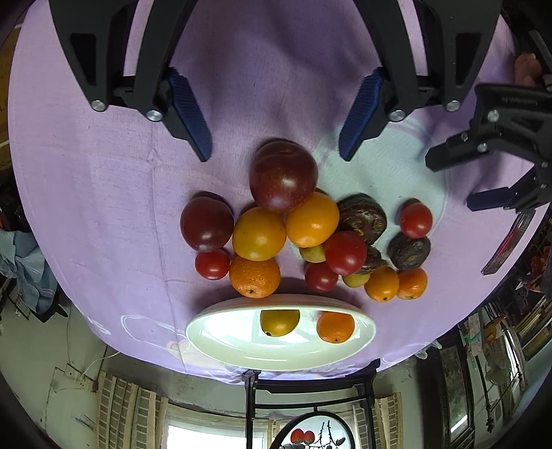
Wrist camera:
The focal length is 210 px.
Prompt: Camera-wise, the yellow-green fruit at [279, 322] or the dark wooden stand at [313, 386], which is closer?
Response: the yellow-green fruit

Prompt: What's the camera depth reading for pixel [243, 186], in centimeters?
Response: 14.7 cm

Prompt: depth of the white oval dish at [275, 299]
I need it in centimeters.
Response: 18.3 cm

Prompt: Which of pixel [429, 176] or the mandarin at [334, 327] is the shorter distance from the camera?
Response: pixel [429, 176]

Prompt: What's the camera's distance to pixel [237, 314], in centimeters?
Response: 23.9 cm

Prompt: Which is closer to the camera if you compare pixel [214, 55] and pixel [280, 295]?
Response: pixel [214, 55]

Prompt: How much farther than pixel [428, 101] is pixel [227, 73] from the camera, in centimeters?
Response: 3.7 cm

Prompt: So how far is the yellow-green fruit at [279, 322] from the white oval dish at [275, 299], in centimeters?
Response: 2.5 cm

